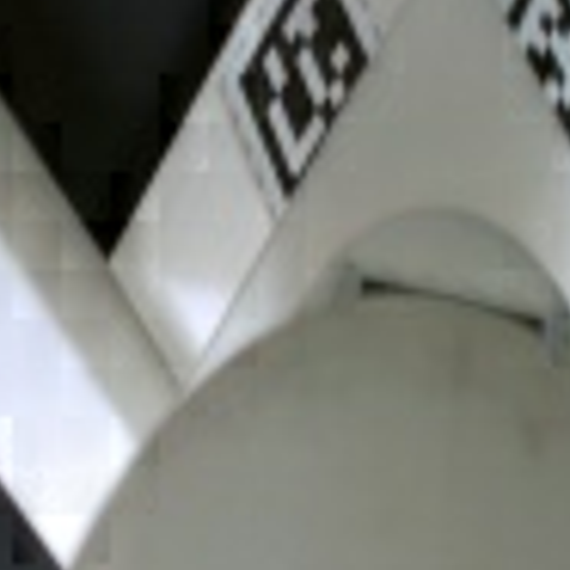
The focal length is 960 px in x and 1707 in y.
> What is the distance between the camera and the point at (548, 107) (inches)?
4.9 inches
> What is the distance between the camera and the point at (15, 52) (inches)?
7.5 inches
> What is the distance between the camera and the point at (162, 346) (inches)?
7.3 inches
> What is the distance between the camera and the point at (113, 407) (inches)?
6.6 inches
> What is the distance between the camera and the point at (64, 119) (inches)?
7.6 inches
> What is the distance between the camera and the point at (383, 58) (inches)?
5.0 inches
